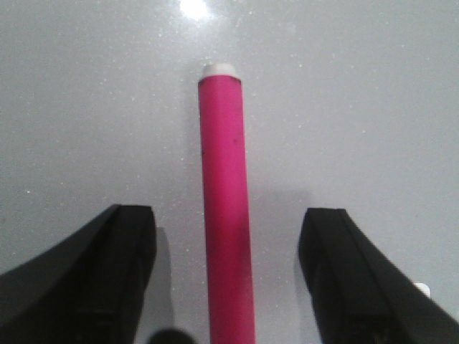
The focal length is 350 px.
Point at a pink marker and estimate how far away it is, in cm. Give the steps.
Position in the image: (232, 314)
Edges: (204, 205), (247, 203)
Size in the image = sqrt((247 - 204)^2 + (205 - 203)^2) = 43 px
Real size ≈ 1.5 cm
Depth = focal length * real size / size in the image = 350 * 1.5 / 43 = 12.2 cm
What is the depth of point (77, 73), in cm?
13.6
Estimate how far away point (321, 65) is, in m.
0.138
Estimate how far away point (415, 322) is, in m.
0.068
